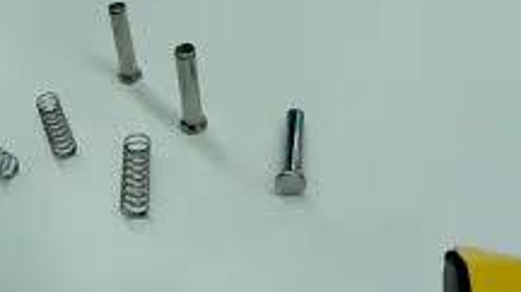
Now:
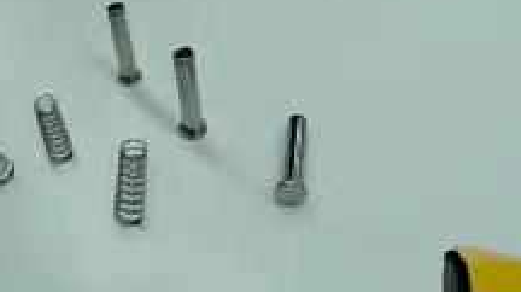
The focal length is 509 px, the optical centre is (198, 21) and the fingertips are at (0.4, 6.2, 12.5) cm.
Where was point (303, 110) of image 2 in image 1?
[300, 105]
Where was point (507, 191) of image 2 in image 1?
[501, 187]
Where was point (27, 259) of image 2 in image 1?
[33, 253]
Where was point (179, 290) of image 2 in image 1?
[184, 281]
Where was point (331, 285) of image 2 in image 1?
[332, 275]
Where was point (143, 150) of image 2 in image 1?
[147, 145]
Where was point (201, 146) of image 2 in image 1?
[201, 140]
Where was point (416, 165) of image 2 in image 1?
[411, 160]
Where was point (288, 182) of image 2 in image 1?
[287, 172]
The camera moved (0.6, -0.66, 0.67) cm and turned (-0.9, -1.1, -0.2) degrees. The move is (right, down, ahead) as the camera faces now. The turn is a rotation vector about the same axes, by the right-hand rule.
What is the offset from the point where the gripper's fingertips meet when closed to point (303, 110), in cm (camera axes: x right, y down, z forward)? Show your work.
Same point in image 1: (300, 105)
Lens distortion: small
Without the rotation = (300, 105) rotated by (0.9, 1.1, 0.2) degrees = (310, 98)
Disparity in y = 98 - 110 = -12 px
Pixels from centre = 98 - 21 = 77 px
Depth = (focal length * move down - pixels from centre * move ahead) / disparity = (509 * (-0.66) - 77 * 0.67) / (-12) = (-335.94 - 51.59) / (-12) = -387.53 / (-12) = 32.3 cm
Right of the camera ~ 6.8 cm
Down from the camera ~ 5.8 cm
From the fingertips = (right, down, depth) - fingertips = (6.8, 5.8, 32.3) - (0.4, 6.2, 12.5) = (6.4, -0.4, 19.8) cm
Would the fingertips close on that exact spot? no
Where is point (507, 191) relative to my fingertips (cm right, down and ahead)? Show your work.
Same point in image 1: (501, 187)
Lens distortion: too large to triangulate
Depth ~ 23.4 cm
Right of the camera ~ 17.2 cm
Down from the camera ~ 9.5 cm
From the fingertips = (right, down, depth) - fingertips = (17.2, 9.5, 23.4) - (0.4, 6.2, 12.5) = (16.8, 3.3, 10.9) cm
Would the fingertips close on that exact spot? no
